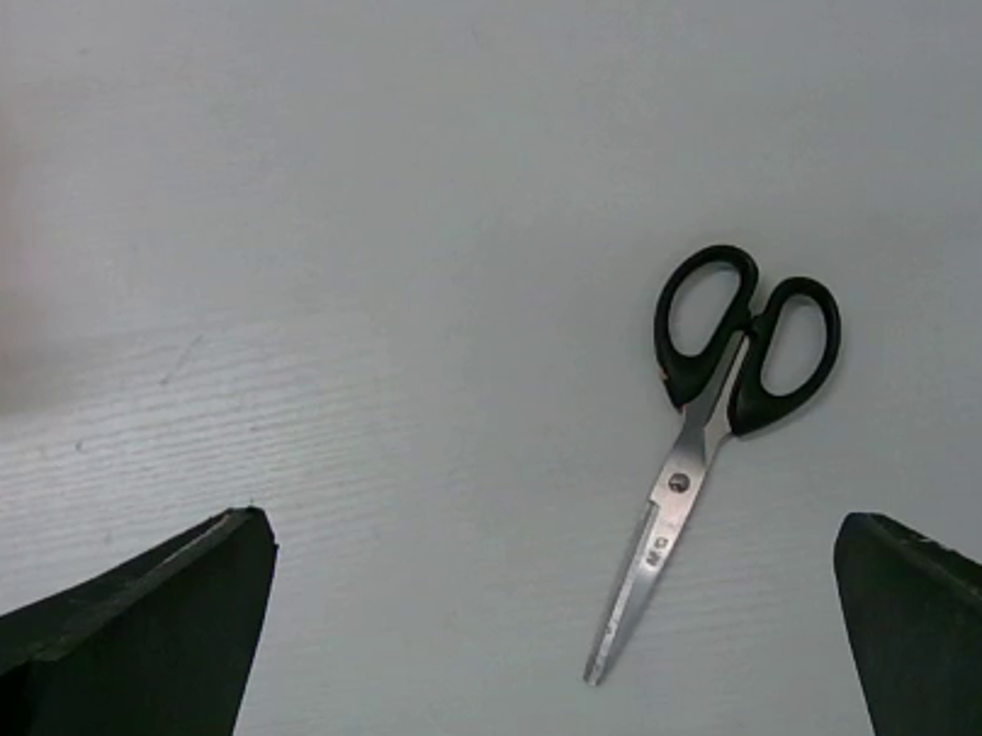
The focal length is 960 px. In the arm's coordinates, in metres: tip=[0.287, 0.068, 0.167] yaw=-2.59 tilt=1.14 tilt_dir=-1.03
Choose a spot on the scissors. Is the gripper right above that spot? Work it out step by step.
Scissors: at (715, 389)
Going straight down, the gripper lands at: (547, 608)
Gap right in the picture ~ 0.058 m
Gap up in the picture ~ 0.073 m
Picture right, in the arm's axes = (cos(yaw), sin(yaw)) = (cos(-2.59), sin(-2.59)) = (-0.852, -0.524)
Picture up, in the arm's axes = (-sin(yaw), cos(yaw)) = (0.524, -0.852)
Move = gap right * picture right + gap up * picture up = 0.058 * (-0.852, -0.524) + 0.073 * (0.524, -0.852) = (-0.011, -0.093) m
Goal = tip + move = (0.287, 0.068) + (-0.011, -0.093) = (0.276, -0.025) m
Length of the move = sqrt((-0.011)**2 + (-0.093)**2) = 0.094 m
Lined up (within 0.02 m)? 0.094 >= 0.02, so no
